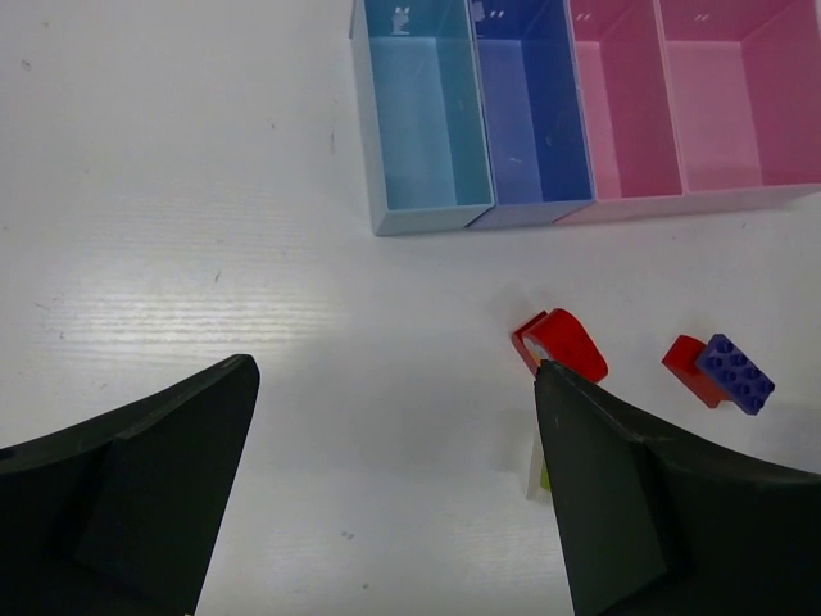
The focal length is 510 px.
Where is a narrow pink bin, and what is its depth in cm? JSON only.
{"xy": [702, 89], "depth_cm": 45.6}
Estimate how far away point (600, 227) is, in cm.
42.9
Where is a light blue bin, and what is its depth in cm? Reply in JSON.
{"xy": [414, 58], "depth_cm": 40.4}
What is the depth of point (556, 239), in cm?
42.0
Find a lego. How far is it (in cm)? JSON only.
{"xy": [722, 359], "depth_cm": 38.8}
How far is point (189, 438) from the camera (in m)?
0.10
